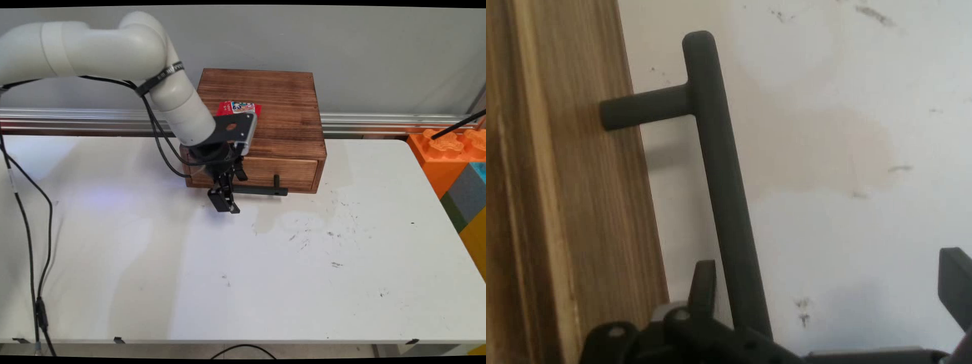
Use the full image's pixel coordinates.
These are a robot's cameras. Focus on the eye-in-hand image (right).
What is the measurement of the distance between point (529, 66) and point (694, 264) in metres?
0.144

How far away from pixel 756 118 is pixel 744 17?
5.9 cm

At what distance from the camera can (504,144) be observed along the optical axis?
15.4 cm

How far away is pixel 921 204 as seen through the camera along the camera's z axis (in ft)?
0.866

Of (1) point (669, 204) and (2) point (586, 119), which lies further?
(1) point (669, 204)

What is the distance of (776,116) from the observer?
28.0cm

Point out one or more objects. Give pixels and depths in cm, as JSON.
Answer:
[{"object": "handle", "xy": [720, 186], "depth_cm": 21.0}]

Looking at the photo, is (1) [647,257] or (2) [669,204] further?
(2) [669,204]

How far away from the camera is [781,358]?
0.102 m

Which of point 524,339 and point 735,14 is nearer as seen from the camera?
point 524,339

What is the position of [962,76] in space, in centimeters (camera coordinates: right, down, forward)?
(12.4, -5.6, 26.9)

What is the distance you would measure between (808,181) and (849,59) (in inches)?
2.80

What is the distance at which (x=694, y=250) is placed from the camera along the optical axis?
0.905ft

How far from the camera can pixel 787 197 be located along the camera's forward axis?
0.898 feet

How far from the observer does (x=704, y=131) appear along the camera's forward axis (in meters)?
0.214

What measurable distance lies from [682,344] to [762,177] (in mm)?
165

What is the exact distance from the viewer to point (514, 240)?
15.0 centimetres

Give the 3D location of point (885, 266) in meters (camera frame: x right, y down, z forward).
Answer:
(0.081, 0.044, 0.263)
